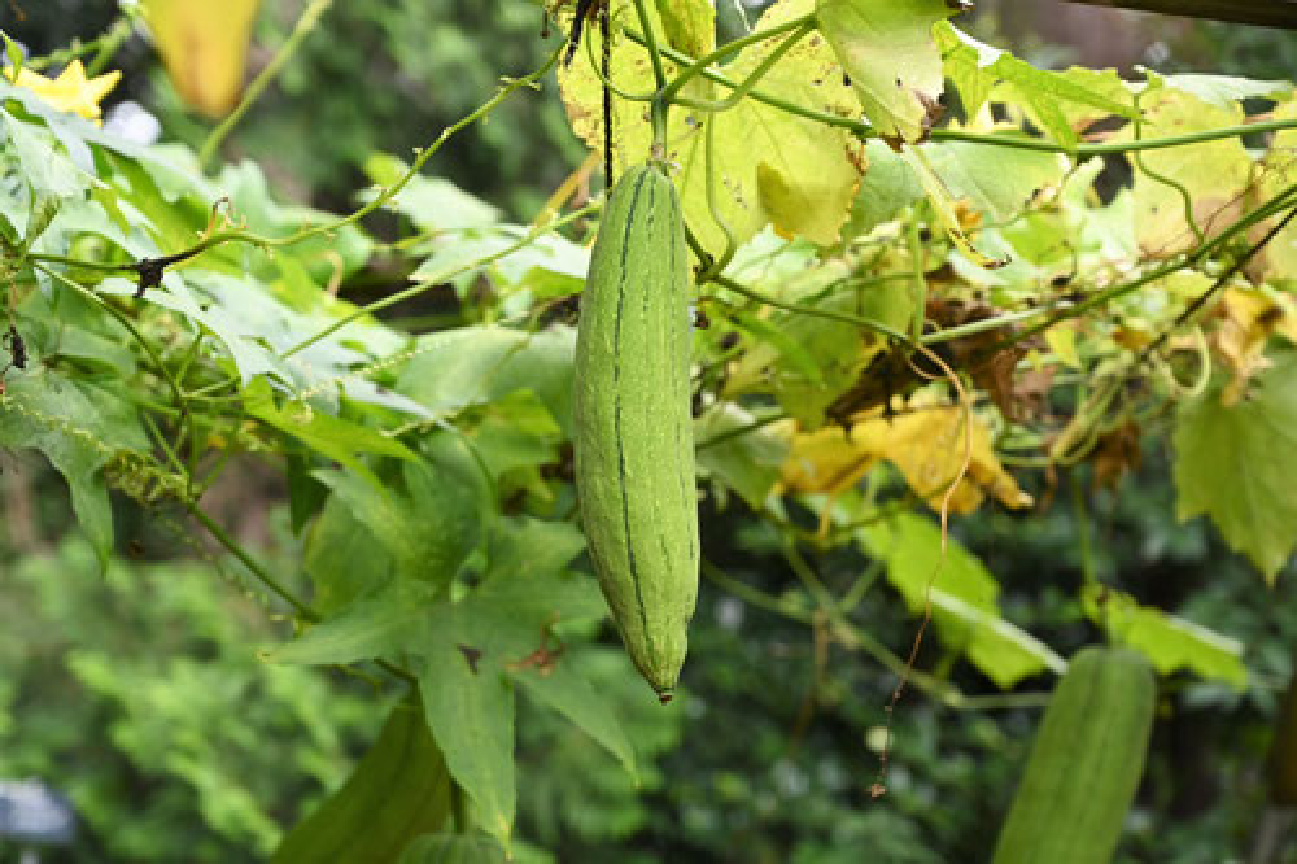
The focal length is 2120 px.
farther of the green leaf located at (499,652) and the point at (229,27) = green leaf located at (499,652)
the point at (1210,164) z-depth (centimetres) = 131.7
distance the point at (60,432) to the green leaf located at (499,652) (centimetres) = 28.4
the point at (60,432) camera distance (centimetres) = 115.5
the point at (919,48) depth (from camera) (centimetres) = 98.8
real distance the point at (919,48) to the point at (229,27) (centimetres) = 44.7
